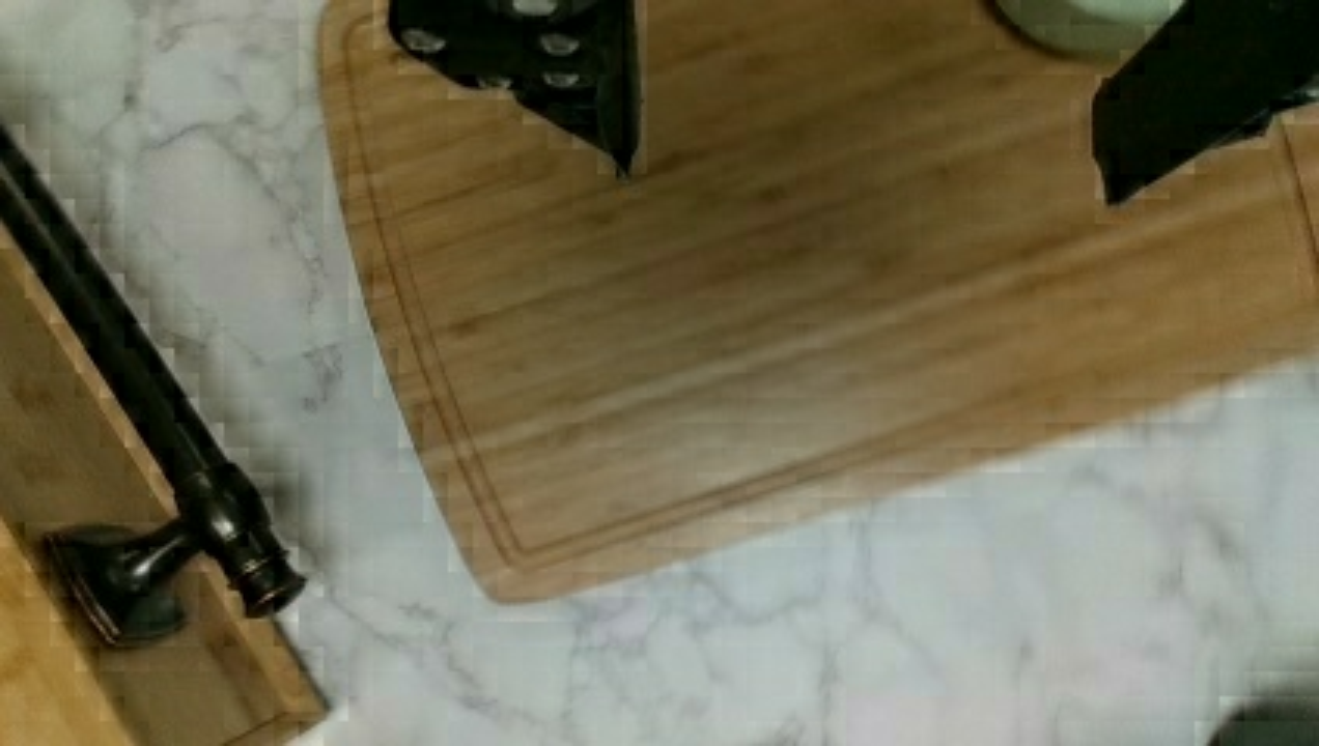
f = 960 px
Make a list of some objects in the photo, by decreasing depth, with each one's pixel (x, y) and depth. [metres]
wooden cutting board: [857, 247]; 0.430 m
wooden drawer: [69, 452]; 0.389 m

